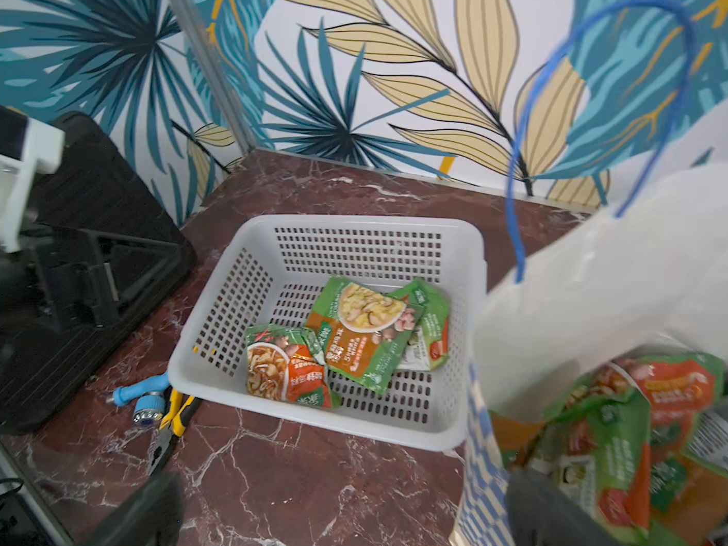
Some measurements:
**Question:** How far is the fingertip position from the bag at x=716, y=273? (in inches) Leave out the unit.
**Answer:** 13.5

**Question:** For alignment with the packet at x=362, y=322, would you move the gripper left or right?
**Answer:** right

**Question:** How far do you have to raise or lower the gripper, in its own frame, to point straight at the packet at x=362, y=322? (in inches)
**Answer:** down by 6.5

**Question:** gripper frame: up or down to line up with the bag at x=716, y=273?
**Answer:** down

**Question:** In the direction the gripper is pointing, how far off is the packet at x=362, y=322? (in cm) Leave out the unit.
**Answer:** 34.7

